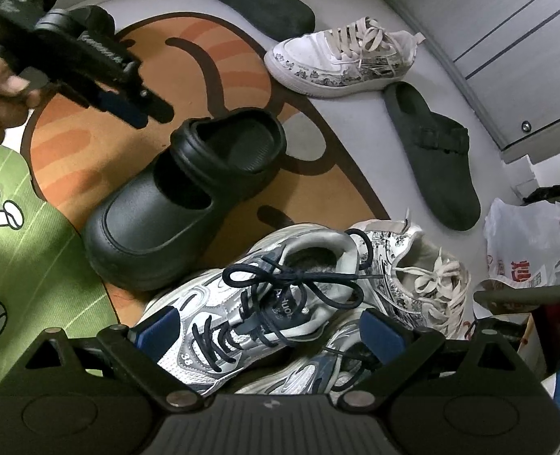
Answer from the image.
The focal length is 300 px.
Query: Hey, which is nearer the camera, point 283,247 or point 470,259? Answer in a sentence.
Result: Looking at point 283,247 and point 470,259, what sits nearer the lens is point 283,247.
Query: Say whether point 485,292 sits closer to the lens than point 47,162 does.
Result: No
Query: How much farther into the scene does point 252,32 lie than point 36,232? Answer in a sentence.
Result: The distance from the camera to point 252,32 exceeds that to point 36,232 by 0.177 m.
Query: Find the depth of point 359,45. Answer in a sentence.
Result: Point 359,45 lies at roughly 0.399 m from the camera.
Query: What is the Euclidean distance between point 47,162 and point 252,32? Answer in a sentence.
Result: The distance of point 47,162 from point 252,32 is about 0.383 m.
